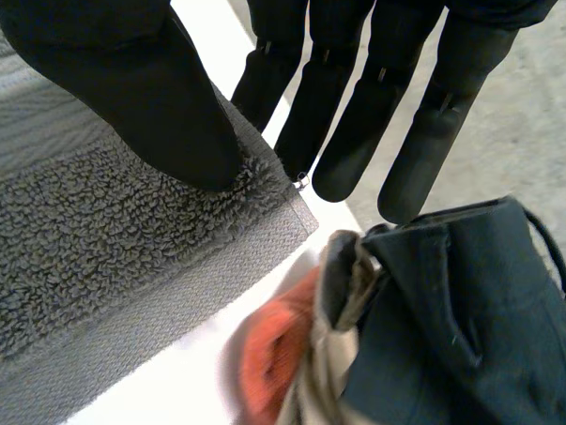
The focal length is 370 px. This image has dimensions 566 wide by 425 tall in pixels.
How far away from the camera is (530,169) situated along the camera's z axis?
487 mm

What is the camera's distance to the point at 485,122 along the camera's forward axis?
492 millimetres

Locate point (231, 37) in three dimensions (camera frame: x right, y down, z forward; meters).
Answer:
(-0.072, -0.246, 0.516)

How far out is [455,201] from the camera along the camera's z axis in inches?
21.00

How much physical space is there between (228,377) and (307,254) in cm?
18.5

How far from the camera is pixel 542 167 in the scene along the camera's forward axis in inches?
18.94

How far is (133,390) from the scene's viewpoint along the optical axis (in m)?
0.18

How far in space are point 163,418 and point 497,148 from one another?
0.50 m

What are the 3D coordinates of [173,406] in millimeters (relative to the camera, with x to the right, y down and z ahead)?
(-59, 104, 197)

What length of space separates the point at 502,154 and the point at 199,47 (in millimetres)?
413

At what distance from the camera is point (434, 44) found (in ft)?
1.60

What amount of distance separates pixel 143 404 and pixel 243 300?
0.11m

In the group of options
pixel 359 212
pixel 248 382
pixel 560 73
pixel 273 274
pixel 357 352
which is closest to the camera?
pixel 357 352

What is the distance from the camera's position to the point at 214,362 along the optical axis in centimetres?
23.1

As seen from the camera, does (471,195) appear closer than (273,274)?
No

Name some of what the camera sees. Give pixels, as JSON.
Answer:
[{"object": "towel", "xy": [101, 234]}]

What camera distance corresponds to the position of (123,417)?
0.17 meters

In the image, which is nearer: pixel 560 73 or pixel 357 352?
pixel 357 352
